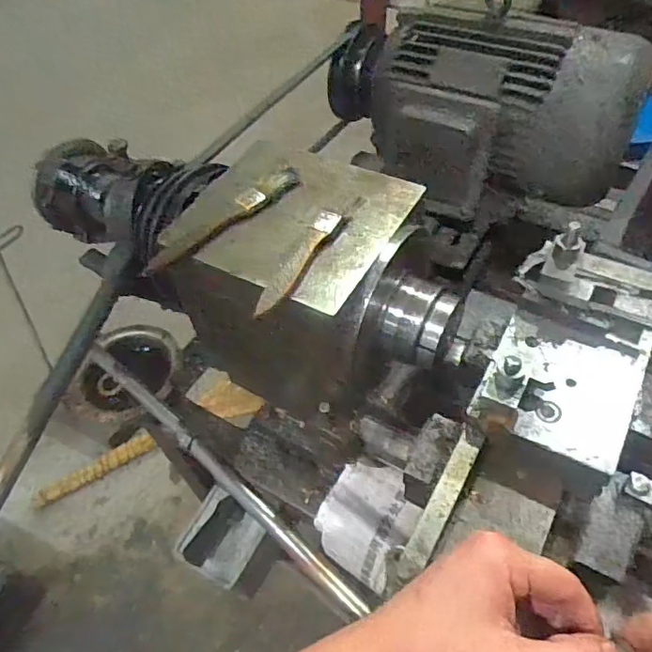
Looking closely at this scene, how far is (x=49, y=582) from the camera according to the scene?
1316 millimetres

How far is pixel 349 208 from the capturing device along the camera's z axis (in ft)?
1.471

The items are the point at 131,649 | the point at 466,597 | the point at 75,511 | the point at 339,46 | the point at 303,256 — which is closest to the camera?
the point at 466,597

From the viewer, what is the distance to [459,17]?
647 millimetres

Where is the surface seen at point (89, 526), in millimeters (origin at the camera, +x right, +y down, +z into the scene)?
(-623, 529, 1454)

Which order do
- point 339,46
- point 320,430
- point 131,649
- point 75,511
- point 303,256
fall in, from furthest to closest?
point 75,511 → point 131,649 → point 339,46 → point 320,430 → point 303,256

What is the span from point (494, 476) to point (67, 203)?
52.0 cm

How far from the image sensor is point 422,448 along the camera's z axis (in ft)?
1.610

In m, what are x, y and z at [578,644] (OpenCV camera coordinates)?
(0.113, 0.142, 0.246)

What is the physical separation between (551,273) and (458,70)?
0.984ft

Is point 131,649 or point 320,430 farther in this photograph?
point 131,649

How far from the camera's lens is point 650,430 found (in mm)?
486

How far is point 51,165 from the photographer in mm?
586

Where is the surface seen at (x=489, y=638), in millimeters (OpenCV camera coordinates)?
(72, 138, 244)

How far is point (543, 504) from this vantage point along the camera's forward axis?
44.1 centimetres

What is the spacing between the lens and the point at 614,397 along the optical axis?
444 mm

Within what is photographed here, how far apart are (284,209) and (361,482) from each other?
320 mm

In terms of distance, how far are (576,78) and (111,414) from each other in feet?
2.125

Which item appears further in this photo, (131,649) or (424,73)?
(131,649)

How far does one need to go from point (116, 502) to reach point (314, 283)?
1.312 m

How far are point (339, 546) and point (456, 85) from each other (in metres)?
0.534

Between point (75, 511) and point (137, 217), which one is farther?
point (75, 511)

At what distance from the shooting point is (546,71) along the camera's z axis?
0.599 metres
